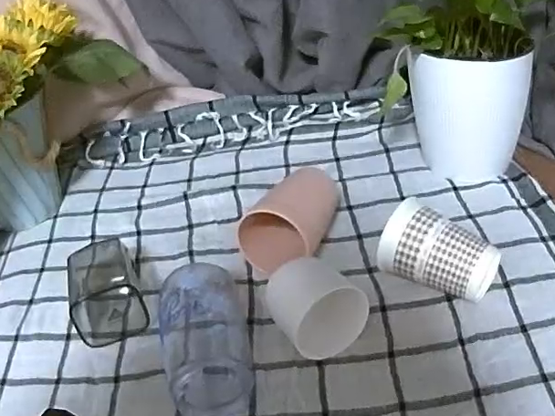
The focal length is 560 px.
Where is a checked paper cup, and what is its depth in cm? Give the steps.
Position in the image: (438, 250)
Opposite edges: (384, 226), (492, 284)
Size in the image = √((492 − 384)² + (284 − 226)²) = 123 px
True size ≈ 10.5 cm
Distance = focal length × true size / size in the image = 560 × 10.5 / 123 = 47.8 cm
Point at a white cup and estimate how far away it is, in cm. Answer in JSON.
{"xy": [318, 306], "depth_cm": 42.1}
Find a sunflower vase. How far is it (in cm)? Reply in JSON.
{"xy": [18, 163], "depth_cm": 59.1}
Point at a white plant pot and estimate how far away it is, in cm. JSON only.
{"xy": [470, 111], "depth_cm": 55.8}
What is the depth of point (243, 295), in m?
0.520
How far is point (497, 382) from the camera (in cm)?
41.4
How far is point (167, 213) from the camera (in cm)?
63.8
